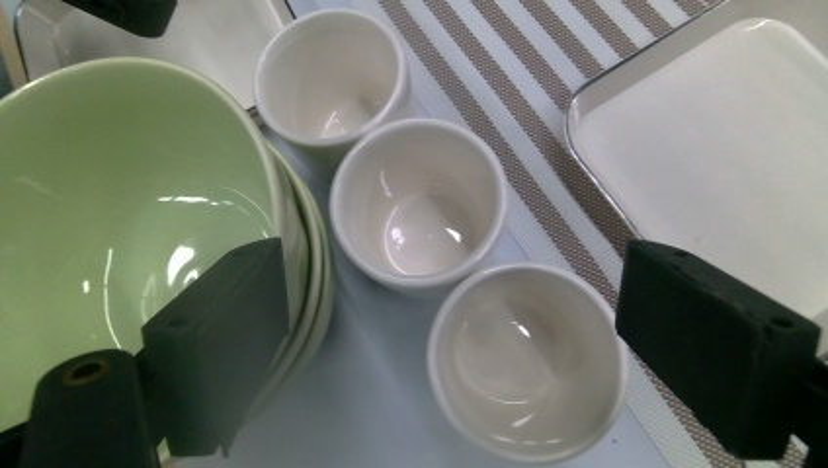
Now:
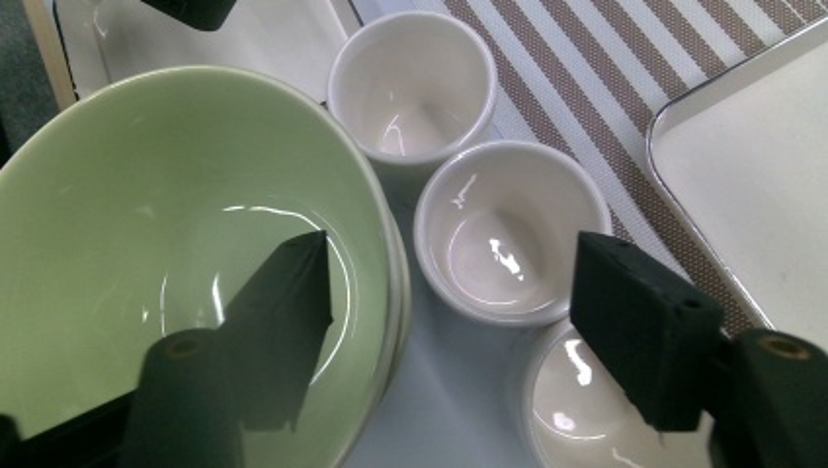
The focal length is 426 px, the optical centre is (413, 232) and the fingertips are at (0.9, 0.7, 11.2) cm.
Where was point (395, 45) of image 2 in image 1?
[321, 41]
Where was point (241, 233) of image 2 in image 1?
[178, 221]
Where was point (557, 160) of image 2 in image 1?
[456, 131]
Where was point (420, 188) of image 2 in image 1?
[336, 166]
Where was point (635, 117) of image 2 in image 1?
[555, 97]
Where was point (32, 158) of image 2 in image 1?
out of view
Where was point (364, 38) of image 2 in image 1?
[288, 34]
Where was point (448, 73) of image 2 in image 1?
[372, 64]
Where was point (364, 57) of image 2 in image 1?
[291, 52]
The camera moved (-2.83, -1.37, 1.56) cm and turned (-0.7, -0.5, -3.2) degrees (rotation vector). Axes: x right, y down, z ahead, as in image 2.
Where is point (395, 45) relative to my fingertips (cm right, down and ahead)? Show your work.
Match in image 1: (321, 41)
Lens distortion: small
With the camera's turn undone = (321, 41) rotated by (0.7, 0.5, 3.2) degrees = (335, 30)
Disparity in x = 335 - 395 = -60 px
Pixels from centre = 335 - 413 = -78 px
Depth = (focal length × move right - pixels from centre × move ahead) / disparity = (426 × (-2.83) - (-78) × 1.56) / (-60) = (-1205.58 - (-121.68)) / (-60) = -1083.9 / (-60) = 18.1 cm
Right of the camera = (x - centre x) × depth / focal length = (395 - 413) × 18.1 / 426 = -0.8 cm
Down from the camera = (y - centre y) × depth / focal length = (45 - 232) × 18.1 / 426 = -7.9 cm
Offset = (right, down, depth) - fingertips = (-0.8, -7.9, 18.1) - (0.9, 0.7, 11.2) = (-1.7, -8.6, 6.9) cm
Between the fingers? no
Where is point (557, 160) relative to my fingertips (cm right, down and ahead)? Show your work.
Match in image 1: (456, 131)
Lens distortion: small
With the camera's turn undone = (456, 131) rotated by (0.7, 0.5, 3.2) degrees = (466, 128)
Disparity in x = 466 - 557 = -91 px
Pixels from centre = 466 - 413 = 53 px
Depth = (focal length × move right - pixels from centre × move ahead) / disparity = (426 × (-2.83) - 53 × 1.56) / (-91) = (-1205.58 - 82.68) / (-91) = -1288.26 / (-91) = 14.2 cm
Right of the camera = (x - centre x) × depth / focal length = (557 - 413) × 14.2 / 426 = 4.8 cm
Down from the camera = (y - centre y) × depth / focal length = (160 - 232) × 14.2 / 426 = -2.4 cm
Offset = (right, down, depth) - fingertips = (4.8, -2.4, 14.2) - (0.9, 0.7, 11.2) = (3.9, -3.1, 3.0) cm
Between the fingers? no
